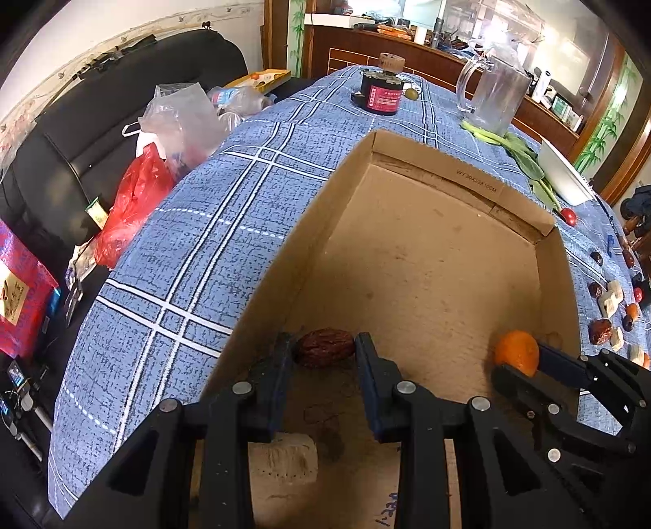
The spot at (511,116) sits 26.4 centimeters from the camera.
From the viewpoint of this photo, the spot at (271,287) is 11.3 centimeters away.
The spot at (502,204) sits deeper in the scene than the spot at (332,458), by 8.2 centimeters.
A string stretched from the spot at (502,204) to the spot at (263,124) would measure 25.2 centimeters.
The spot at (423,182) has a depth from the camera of 20.7 centimeters.
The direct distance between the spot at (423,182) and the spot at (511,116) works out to 28.9 centimeters.
